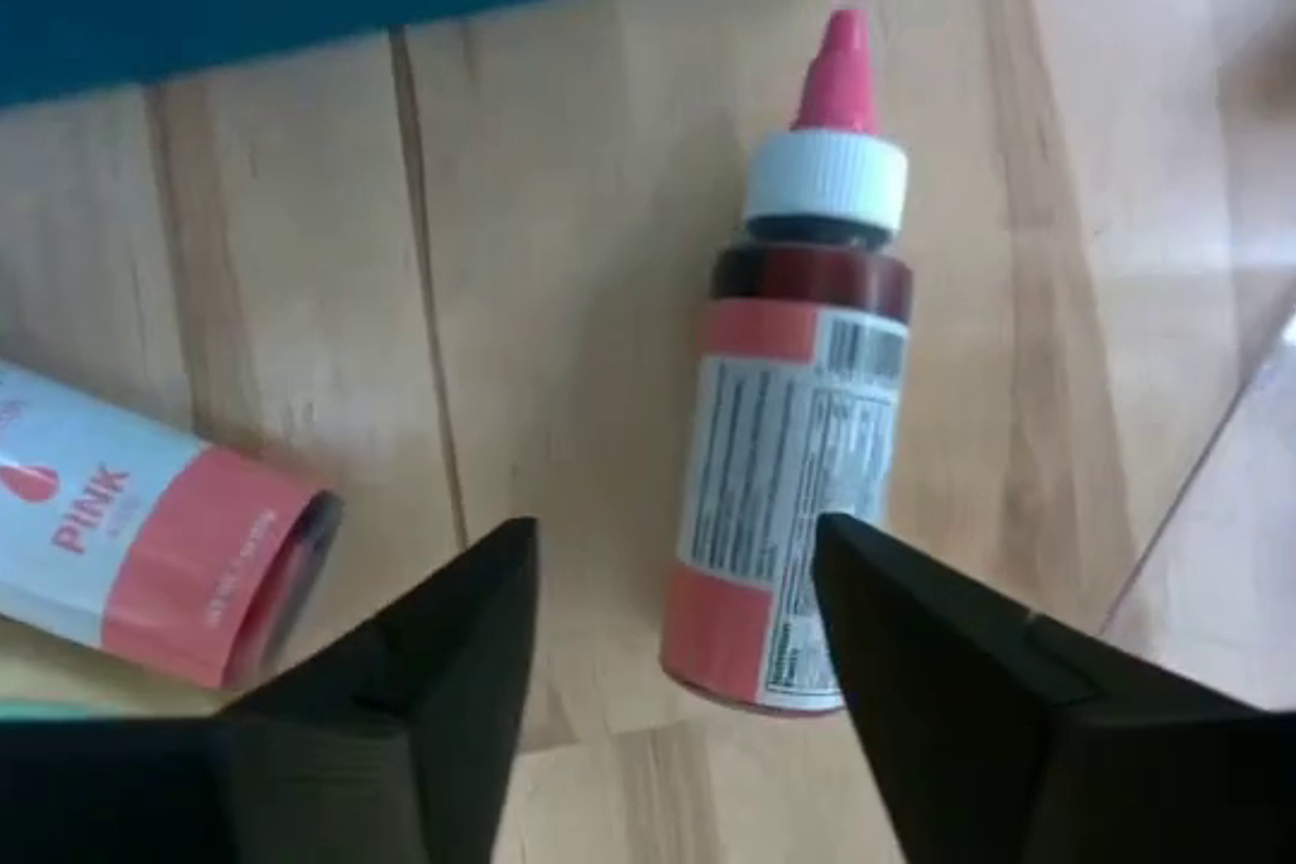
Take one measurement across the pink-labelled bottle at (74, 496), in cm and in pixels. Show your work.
Actual size: about 3.3 cm
Opposite edges: (30, 623), (107, 403)
Size in pixels = sqrt((107 - 30)^2 + (623 - 403)^2) = 233 px
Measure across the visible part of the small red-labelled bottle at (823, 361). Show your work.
Actual size: about 3.3 cm
Opposite edges: (702, 345), (904, 373)
Size in pixels = sqrt((904 - 702)^2 + (373 - 345)^2) = 204 px
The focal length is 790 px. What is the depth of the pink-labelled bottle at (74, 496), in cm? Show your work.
Depth = focal length * actual size / size in pixels = 790 * 3.3 / 233 = 11.2 cm
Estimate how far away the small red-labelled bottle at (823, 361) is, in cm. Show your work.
Depth = focal length * actual size / size in pixels = 790 * 3.3 / 204 = 12.8 cm
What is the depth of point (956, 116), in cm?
16.0
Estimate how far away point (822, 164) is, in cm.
12.4
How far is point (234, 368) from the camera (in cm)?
13.9
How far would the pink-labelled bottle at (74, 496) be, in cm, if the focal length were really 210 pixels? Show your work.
Depth = focal length * actual size / size in pixels = 210 * 3.3 / 233 = 3.0 cm
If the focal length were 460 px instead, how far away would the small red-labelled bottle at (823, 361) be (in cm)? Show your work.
Depth = focal length * actual size / size in pixels = 460 * 3.3 / 204 = 7.4 cm
